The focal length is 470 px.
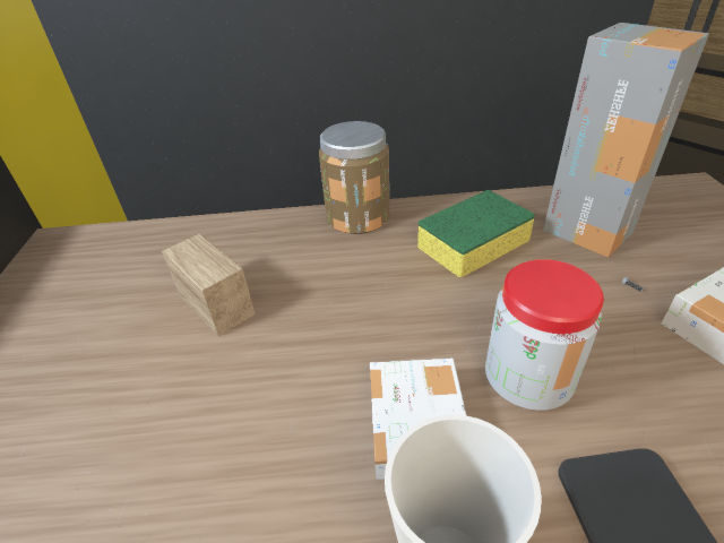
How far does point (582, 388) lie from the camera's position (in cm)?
38.8

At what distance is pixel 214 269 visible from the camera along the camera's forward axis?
43.8 cm

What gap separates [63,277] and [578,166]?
58.1 centimetres

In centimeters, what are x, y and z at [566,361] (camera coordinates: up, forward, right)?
(-6.3, 33.1, 14.4)

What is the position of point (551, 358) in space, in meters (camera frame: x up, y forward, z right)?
(-0.060, 0.329, 0.132)

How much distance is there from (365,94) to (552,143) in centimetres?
36.2

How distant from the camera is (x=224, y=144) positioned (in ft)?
2.715

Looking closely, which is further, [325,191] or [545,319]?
[325,191]

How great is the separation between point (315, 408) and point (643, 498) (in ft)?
0.785

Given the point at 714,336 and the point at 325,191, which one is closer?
the point at 714,336

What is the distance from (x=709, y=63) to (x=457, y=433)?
6.132ft

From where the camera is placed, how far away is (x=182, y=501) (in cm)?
33.2

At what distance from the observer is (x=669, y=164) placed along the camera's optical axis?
2.050 m

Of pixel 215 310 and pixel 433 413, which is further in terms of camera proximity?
pixel 215 310

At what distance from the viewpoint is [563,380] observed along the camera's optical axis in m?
0.346

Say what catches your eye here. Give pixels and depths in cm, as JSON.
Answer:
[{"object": "jar", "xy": [355, 177], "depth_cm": 51.9}, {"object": "box", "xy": [619, 130], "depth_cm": 44.4}, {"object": "block", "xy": [209, 283], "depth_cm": 42.3}]

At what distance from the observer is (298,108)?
797 millimetres

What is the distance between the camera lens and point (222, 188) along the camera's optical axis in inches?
34.70
